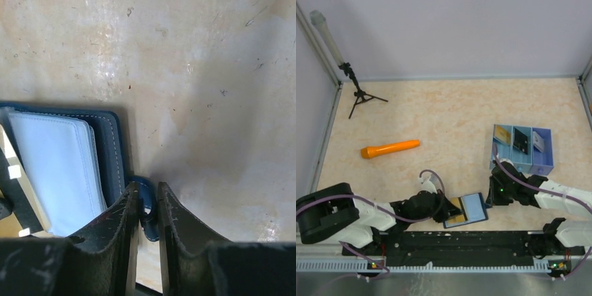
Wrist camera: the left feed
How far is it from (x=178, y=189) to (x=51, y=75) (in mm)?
96

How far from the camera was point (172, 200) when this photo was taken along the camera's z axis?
11.1 centimetres

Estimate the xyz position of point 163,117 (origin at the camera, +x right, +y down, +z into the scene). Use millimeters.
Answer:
(8, -15, 134)

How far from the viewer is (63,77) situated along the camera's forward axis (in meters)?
0.148

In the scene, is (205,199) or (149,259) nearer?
(205,199)

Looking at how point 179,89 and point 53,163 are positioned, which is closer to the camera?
point 179,89

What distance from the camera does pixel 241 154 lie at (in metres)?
0.127

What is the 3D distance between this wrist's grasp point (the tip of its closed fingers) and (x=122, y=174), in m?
0.016

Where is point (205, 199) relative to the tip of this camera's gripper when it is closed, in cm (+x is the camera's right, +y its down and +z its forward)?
(3.1, 0.7, -0.3)

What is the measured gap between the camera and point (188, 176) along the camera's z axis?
143mm

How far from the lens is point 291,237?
13.5cm

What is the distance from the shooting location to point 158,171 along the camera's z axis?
150 mm

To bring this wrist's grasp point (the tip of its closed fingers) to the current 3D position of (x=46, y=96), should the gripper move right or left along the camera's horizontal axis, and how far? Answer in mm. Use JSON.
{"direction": "left", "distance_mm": 60}

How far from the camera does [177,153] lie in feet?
0.460

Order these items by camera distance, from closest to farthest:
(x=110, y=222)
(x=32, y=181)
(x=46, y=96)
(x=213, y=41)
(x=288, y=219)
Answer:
(x=110, y=222) → (x=213, y=41) → (x=288, y=219) → (x=46, y=96) → (x=32, y=181)

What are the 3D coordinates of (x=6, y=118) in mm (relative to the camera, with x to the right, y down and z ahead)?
(-87, -18, 166)

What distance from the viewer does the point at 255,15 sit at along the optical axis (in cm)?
10.1

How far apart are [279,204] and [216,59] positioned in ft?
0.253

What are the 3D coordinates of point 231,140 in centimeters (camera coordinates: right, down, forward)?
(4.0, -0.3, 12.6)

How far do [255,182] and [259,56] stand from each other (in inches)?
2.35

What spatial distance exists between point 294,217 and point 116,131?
10.0 centimetres

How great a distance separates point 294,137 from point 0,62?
0.166m

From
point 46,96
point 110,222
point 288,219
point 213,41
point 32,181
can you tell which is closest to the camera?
point 110,222

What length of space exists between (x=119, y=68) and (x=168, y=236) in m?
0.087

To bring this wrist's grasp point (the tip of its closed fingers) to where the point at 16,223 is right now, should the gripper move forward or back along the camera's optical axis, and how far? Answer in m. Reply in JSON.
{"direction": "forward", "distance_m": 0.039}

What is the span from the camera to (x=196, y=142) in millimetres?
133

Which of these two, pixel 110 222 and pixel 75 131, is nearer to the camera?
pixel 110 222
